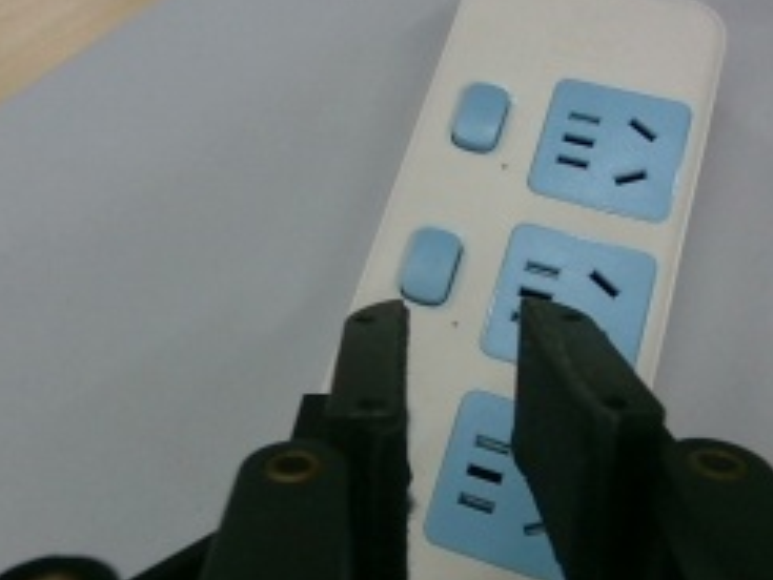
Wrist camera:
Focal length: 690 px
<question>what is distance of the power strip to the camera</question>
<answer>16.7 centimeters</answer>
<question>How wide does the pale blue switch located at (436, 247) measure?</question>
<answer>1.2 centimeters</answer>
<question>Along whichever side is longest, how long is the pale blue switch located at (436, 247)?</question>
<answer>1.8 centimeters</answer>
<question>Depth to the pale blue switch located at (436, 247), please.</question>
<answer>16.4 centimeters</answer>
